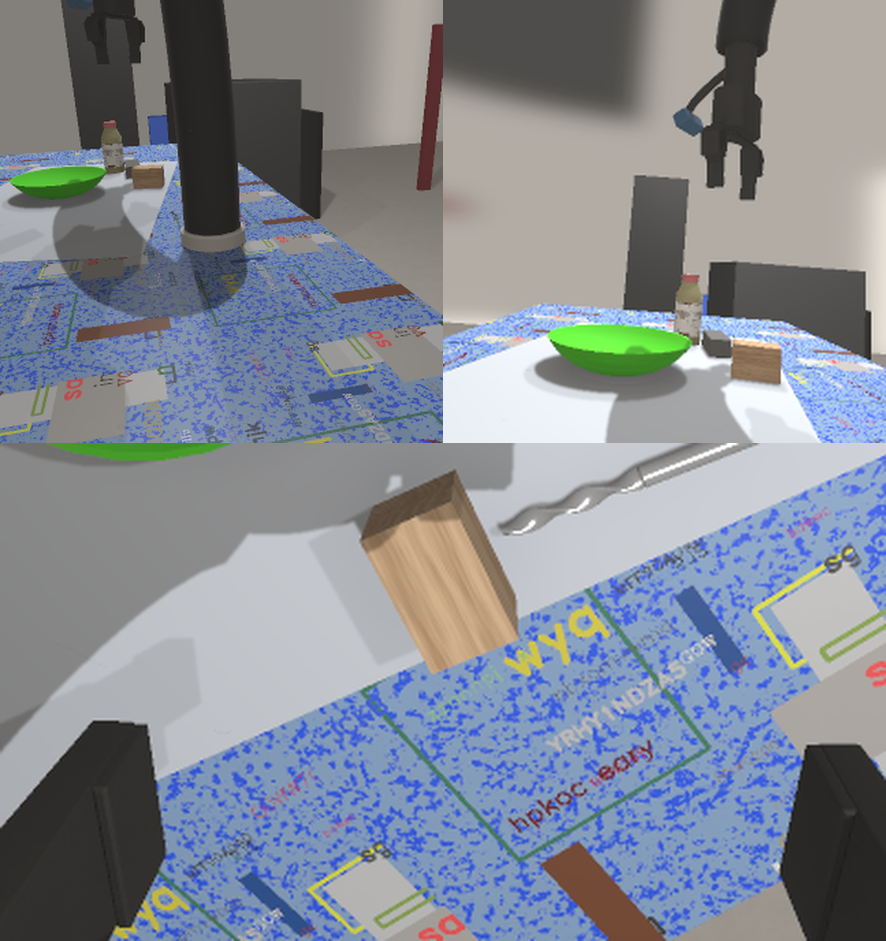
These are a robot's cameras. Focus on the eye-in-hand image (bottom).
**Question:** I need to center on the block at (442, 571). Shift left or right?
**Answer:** Left

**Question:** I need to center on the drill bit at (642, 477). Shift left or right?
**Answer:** Right

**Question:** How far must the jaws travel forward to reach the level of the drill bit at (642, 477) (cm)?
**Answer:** 23.7 centimetres

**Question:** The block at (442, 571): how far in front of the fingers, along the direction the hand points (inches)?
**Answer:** 8.0 inches

